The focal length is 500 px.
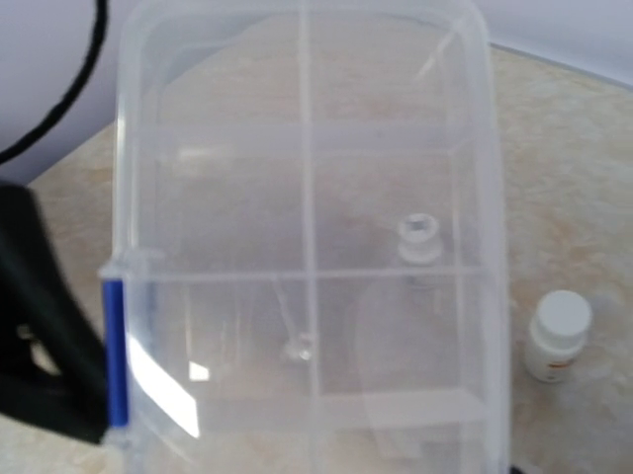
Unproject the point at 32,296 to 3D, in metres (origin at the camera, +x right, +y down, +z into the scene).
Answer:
(-0.063, 0.013, 0.105)

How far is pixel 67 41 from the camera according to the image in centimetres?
57.4

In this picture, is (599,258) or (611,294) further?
(599,258)

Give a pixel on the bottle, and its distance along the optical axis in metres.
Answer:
(559, 336), 0.248 metres

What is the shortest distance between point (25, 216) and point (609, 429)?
30.8 centimetres

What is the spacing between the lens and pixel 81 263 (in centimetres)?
45.4

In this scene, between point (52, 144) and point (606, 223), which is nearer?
point (606, 223)

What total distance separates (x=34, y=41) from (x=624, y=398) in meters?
0.683

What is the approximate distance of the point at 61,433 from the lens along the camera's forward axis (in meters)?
0.108

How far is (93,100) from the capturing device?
63.4 centimetres

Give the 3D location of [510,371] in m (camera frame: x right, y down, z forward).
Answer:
(0.125, 0.085, 0.299)

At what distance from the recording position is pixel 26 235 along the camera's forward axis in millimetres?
116

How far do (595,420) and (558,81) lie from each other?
0.349 m

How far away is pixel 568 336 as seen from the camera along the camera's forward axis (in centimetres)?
24.6

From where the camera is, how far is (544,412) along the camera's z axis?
27.6 cm

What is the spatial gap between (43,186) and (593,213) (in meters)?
0.579

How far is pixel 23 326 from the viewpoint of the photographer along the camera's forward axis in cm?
13.6

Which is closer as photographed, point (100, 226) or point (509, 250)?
point (509, 250)
